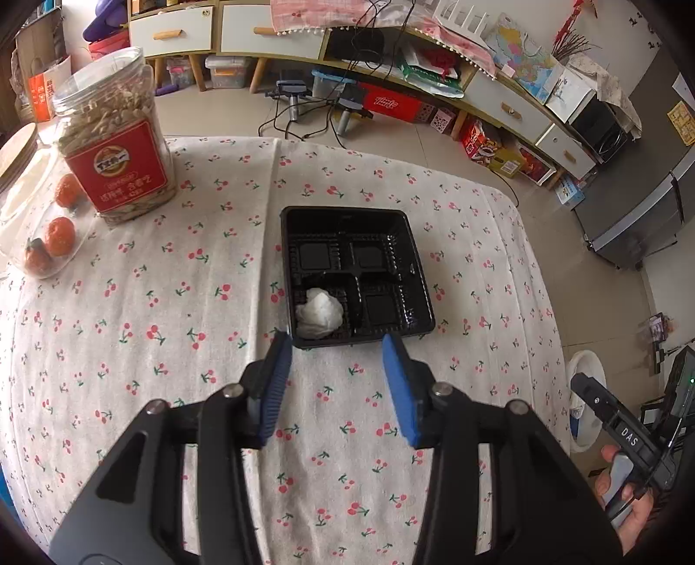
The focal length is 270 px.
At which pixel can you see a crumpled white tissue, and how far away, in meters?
[319, 313], 0.192 meters

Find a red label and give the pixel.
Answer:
[115, 139]

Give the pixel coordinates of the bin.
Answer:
(595, 365)

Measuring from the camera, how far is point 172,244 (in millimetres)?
203

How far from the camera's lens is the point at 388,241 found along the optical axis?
0.847 feet

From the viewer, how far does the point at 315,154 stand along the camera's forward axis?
29.0 cm

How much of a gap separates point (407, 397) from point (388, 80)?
1029 mm

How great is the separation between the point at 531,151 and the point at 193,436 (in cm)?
153.4

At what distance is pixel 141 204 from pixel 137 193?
14mm

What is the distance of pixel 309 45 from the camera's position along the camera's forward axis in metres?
0.659

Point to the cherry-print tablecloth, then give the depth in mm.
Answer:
(183, 278), 194 mm

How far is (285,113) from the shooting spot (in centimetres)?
82.3

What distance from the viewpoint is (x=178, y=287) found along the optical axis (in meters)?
0.190

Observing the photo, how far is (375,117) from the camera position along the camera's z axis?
937 millimetres

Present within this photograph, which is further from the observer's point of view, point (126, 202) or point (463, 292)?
point (463, 292)

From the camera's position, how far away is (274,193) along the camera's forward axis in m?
0.250

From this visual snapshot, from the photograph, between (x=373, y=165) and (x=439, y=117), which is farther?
(x=439, y=117)

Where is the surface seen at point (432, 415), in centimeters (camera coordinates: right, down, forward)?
(2.8, 4.2, 6.7)

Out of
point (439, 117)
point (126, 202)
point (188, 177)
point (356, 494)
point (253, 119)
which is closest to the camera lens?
point (356, 494)

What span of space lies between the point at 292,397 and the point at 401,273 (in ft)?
0.466

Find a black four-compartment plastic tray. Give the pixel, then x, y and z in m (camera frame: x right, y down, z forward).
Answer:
[393, 226], at (0.055, -0.044, 0.249)

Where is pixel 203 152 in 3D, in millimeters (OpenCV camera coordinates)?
(-149, -135, 252)
